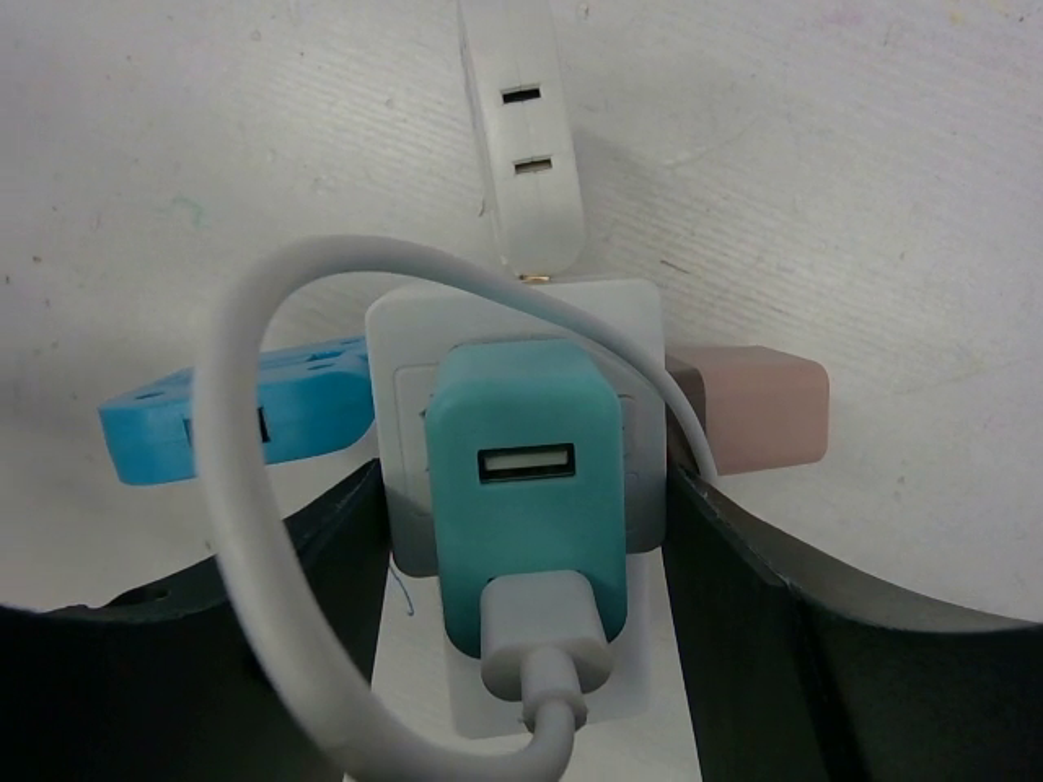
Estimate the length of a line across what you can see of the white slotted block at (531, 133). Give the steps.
Actual size ≈ 1.7 cm
Endpoints: (479, 142), (569, 127)
Size in pixels = √((569 - 479)² + (142 - 127)²) = 91 px
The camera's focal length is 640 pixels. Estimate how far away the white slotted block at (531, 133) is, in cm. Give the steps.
Distance from the camera = focal length × actual size / size in pixels = 640 × 1.7 / 91 = 12.0 cm
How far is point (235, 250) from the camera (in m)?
0.221
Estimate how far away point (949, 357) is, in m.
0.190
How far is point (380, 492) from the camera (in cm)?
13.2
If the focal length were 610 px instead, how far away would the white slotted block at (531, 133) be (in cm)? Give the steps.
Distance from the camera = focal length × actual size / size in pixels = 610 × 1.7 / 91 = 11.4 cm
